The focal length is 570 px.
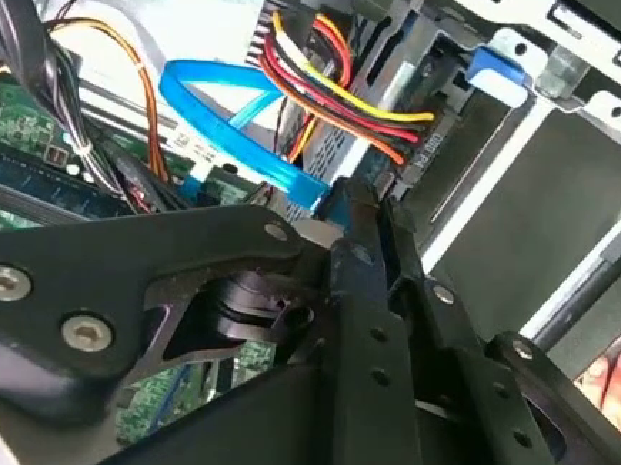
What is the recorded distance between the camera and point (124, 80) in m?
0.296

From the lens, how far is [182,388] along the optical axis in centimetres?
36.3

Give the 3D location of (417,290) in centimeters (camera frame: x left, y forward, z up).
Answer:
(-2.4, 12.5, -1.3)

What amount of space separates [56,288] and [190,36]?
0.248 meters

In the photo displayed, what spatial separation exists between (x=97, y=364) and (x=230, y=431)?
0.058 ft

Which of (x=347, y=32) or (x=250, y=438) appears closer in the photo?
(x=250, y=438)

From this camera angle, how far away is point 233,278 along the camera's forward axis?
0.345 feet

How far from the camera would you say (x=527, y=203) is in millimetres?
245

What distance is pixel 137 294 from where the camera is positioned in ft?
0.260

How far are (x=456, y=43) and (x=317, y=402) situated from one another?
0.381 ft

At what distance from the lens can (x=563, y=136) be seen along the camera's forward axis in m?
0.239

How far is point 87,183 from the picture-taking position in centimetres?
30.6

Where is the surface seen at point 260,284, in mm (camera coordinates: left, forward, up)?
(9, 107, -10)

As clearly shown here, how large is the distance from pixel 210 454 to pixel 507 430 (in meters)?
0.043

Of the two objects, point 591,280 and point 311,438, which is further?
point 591,280

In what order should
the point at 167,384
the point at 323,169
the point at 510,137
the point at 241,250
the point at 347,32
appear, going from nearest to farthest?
the point at 241,250 < the point at 510,137 < the point at 323,169 < the point at 347,32 < the point at 167,384

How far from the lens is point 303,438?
73mm

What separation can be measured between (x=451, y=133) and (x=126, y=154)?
0.155m

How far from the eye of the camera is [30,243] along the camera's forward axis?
0.255 feet

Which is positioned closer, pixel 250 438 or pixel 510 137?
pixel 250 438

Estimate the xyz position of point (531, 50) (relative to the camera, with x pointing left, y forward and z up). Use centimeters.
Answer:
(-5.8, 14.8, 4.8)

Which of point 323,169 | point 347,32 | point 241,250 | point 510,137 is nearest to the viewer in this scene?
point 241,250
